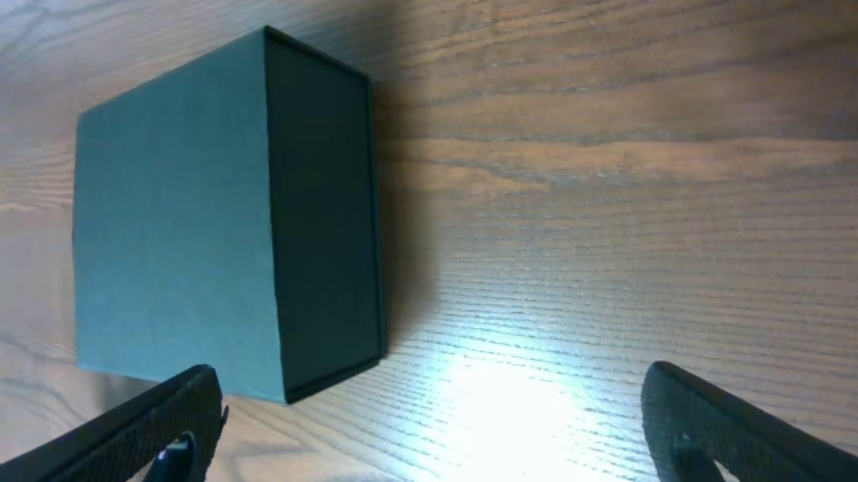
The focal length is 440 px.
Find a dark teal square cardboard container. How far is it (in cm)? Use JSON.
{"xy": [228, 272], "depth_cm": 21.9}
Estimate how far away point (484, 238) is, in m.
0.24
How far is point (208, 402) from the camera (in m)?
0.09
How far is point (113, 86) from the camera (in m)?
0.45
